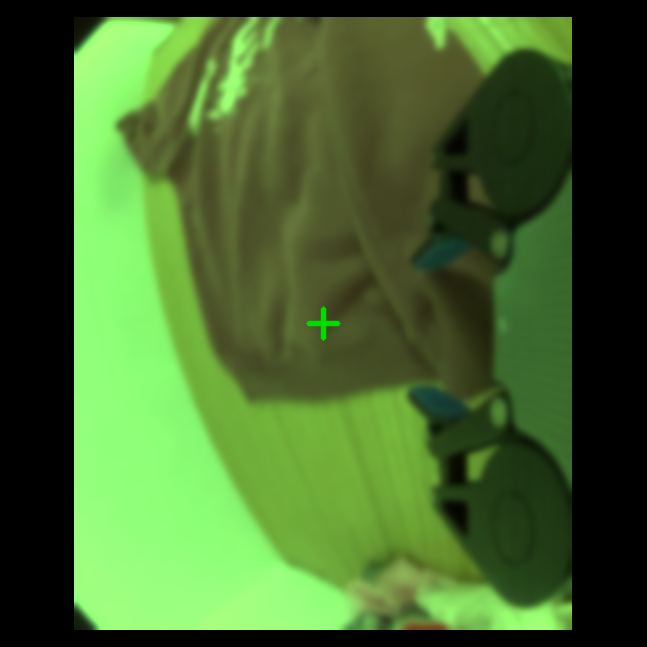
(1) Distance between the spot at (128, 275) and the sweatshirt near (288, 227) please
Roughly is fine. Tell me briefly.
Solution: Around 474 mm.
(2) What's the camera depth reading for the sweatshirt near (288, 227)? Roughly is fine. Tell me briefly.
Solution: Roughly 263 mm from the viewpoint.
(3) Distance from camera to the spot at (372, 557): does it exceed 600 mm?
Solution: no
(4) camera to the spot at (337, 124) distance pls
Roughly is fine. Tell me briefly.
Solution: 203 mm or so.
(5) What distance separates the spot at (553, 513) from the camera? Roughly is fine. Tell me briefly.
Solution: Estimated at 36 mm.
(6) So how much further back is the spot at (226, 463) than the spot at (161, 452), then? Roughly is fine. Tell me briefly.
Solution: Roughly 92 mm farther from the camera.
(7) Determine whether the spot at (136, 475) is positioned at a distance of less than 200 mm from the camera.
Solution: no
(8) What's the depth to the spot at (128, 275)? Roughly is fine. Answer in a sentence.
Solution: I'd say 491 mm.
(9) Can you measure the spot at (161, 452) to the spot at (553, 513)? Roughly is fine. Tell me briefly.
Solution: approx 684 mm
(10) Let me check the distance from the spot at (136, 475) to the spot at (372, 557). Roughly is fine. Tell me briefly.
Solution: Best guess: 505 mm.
